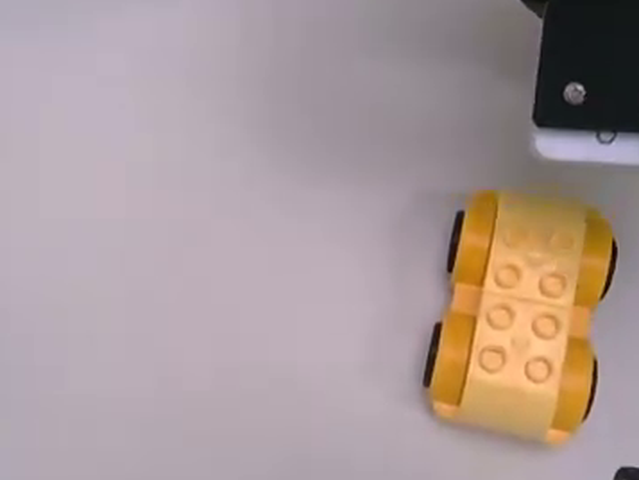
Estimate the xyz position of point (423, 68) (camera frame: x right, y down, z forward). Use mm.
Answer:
(48, -80, 333)

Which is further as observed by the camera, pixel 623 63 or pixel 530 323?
pixel 530 323

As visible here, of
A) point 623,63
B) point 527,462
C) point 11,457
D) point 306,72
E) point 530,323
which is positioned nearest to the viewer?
point 623,63

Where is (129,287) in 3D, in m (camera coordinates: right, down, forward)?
(-0.088, 0.022, 0.319)

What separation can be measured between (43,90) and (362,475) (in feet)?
0.810

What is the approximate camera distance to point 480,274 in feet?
0.908

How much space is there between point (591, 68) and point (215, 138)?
0.185 metres

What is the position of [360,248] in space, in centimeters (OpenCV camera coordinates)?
(1.8, 0.4, 31.2)

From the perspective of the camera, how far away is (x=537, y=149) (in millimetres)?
207

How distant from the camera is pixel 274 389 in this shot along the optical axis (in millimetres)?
299

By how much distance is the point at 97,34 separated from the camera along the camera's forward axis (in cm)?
35.9

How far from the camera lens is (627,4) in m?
0.193

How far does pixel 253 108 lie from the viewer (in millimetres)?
337

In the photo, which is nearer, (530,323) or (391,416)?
(530,323)

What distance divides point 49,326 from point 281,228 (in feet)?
0.390

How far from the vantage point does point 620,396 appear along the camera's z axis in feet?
0.934

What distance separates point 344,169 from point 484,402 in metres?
0.122

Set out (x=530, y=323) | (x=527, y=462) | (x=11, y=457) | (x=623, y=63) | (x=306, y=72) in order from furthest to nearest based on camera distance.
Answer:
1. (x=306, y=72)
2. (x=11, y=457)
3. (x=527, y=462)
4. (x=530, y=323)
5. (x=623, y=63)

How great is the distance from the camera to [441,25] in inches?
13.30

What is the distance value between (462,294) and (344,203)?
0.070m

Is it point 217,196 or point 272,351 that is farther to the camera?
point 217,196

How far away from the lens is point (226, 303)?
31.2 cm

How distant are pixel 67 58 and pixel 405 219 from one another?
19.6cm
